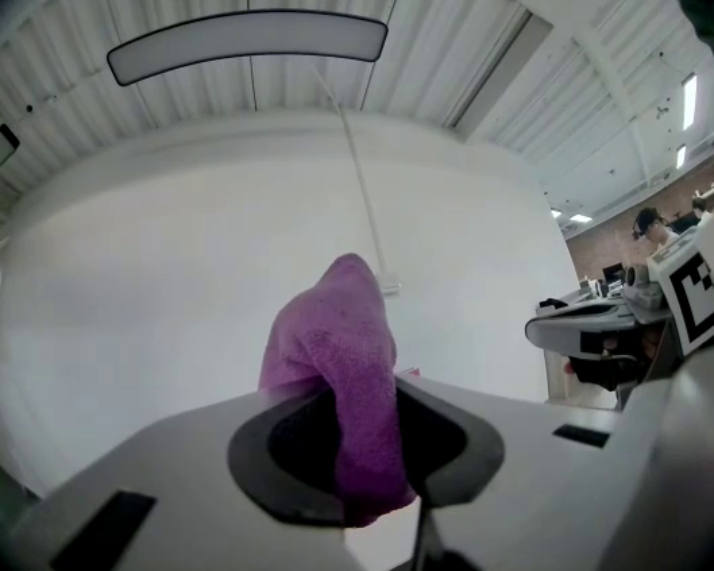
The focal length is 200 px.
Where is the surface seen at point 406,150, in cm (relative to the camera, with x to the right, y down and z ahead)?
(32.3, -87.0, 114.1)

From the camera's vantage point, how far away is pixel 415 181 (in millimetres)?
1069

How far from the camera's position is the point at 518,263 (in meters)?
1.114

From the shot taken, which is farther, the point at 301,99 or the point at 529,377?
the point at 301,99

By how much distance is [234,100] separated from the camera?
87.4 centimetres

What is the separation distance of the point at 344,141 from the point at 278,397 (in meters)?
1.322

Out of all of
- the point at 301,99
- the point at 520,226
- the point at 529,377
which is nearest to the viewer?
the point at 529,377

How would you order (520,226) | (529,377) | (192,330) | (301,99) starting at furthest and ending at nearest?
1. (520,226)
2. (301,99)
3. (529,377)
4. (192,330)

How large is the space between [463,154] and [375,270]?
130.0 centimetres

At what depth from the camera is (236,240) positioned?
74.6 centimetres

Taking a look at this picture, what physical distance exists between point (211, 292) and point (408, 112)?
1.741 metres

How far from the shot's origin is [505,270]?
105.8 centimetres

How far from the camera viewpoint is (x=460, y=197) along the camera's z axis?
1.131m

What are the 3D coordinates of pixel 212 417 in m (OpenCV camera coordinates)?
(-0.053, 0.050, 0.060)

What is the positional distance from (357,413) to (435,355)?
831mm

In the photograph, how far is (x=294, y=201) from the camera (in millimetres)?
856

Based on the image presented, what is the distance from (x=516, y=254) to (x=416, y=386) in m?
1.473

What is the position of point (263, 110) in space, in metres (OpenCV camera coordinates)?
(-0.608, -1.131, 0.992)

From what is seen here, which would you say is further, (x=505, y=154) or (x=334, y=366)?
(x=505, y=154)

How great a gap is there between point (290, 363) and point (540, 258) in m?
1.803

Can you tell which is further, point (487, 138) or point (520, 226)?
point (487, 138)

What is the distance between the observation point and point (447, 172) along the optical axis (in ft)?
3.862

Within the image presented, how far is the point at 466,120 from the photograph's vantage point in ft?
4.161
